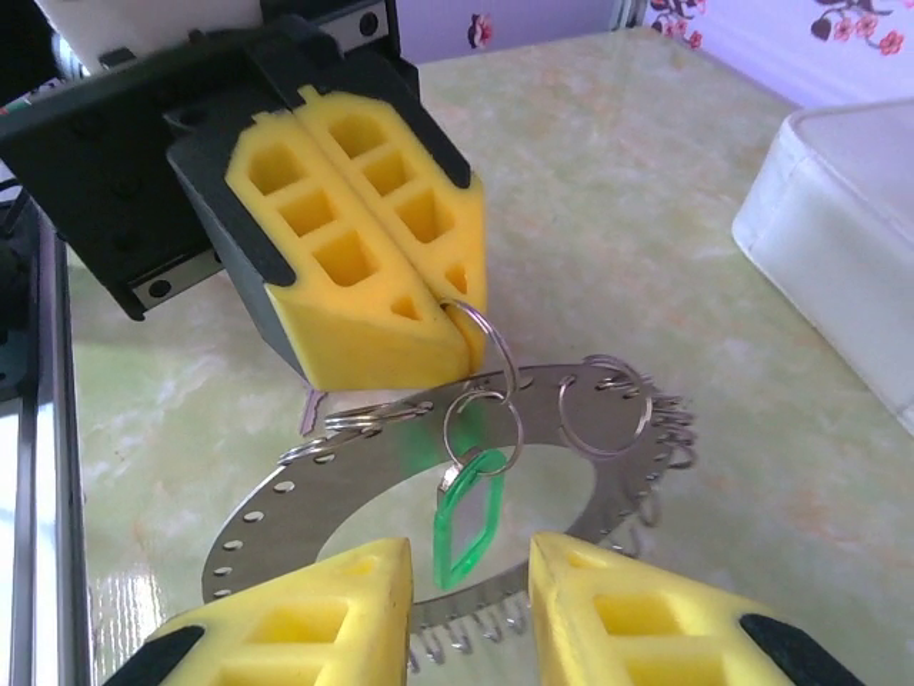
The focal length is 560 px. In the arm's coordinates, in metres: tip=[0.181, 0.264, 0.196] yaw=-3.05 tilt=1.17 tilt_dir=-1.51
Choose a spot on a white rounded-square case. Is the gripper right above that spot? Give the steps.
White rounded-square case: at (843, 215)
Spot straight below the gripper: below the image
Offset right in the image ~ 0.245 m
Offset up in the image ~ 0.254 m
Image right, in the arm's axes = (cos(yaw), sin(yaw)) = (cos(-3.05), sin(-3.05)) = (-0.996, -0.091)
Image up, in the arm's axes = (-sin(yaw), cos(yaw)) = (0.091, -0.996)
Move = offset right * image right + offset up * image up = 0.245 * (-0.996, -0.091) + 0.254 * (0.091, -0.996) = (-0.221, -0.275) m
Goal = tip + move = (0.181, 0.264) + (-0.221, -0.275) = (-0.040, -0.011) m
Length of the move = sqrt((-0.221)**2 + (-0.275)**2) = 0.353 m
Lined up (within 0.02 m)? 0.353 >= 0.02, so no
